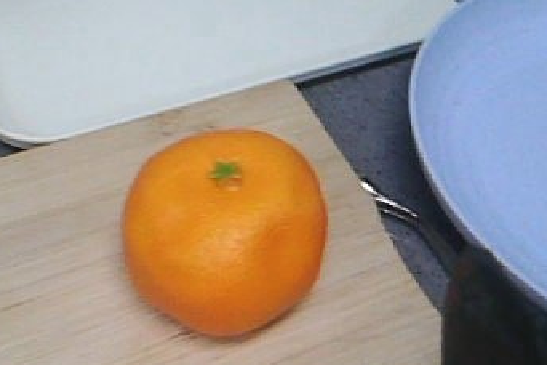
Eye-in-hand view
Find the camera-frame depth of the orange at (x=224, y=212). 0.256m.
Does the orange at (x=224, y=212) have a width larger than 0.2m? No.
